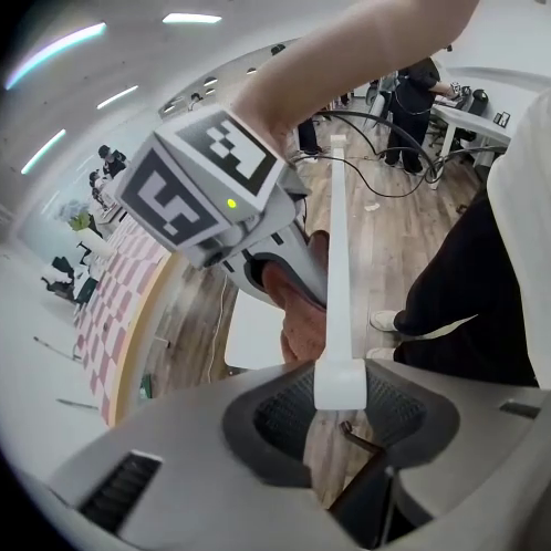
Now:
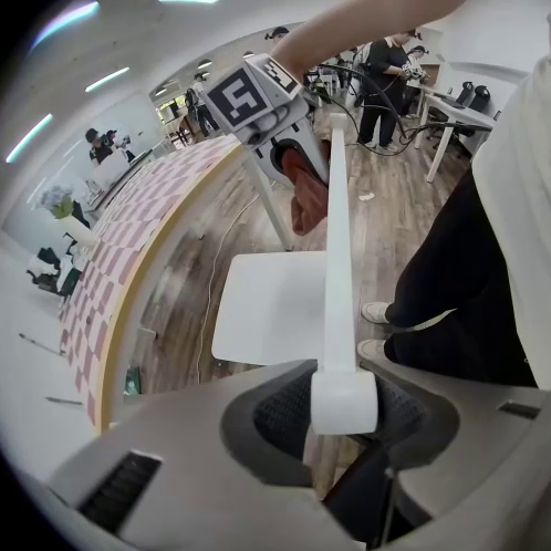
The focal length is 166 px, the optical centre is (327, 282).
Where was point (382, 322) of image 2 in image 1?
[391, 330]
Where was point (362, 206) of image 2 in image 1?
[368, 216]
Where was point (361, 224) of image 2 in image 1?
[367, 234]
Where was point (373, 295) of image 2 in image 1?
[381, 304]
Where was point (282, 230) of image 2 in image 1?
hidden
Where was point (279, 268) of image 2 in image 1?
hidden
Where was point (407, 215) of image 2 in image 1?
[413, 223]
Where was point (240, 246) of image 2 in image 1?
hidden
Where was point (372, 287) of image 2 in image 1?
[380, 296]
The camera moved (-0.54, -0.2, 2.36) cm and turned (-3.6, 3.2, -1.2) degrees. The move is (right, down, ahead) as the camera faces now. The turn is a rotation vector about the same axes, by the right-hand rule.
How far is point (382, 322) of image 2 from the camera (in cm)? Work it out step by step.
In image 1: (391, 330)
Lens distortion: small
Without the rotation = (391, 330) rotated by (3.6, -3.2, 1.2) degrees = (379, 319)
Disparity in x = 379 - 382 = -3 px, too small to triangulate
Depth by eye ≈ 91.0 cm
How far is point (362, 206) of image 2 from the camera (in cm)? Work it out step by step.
In image 1: (368, 216)
Lens distortion: small
Without the rotation = (368, 216) rotated by (3.6, -3.2, 1.2) degrees = (361, 205)
Disparity in x = 361 - 362 = -1 px, too small to triangulate
Depth by eye ≈ 136.6 cm
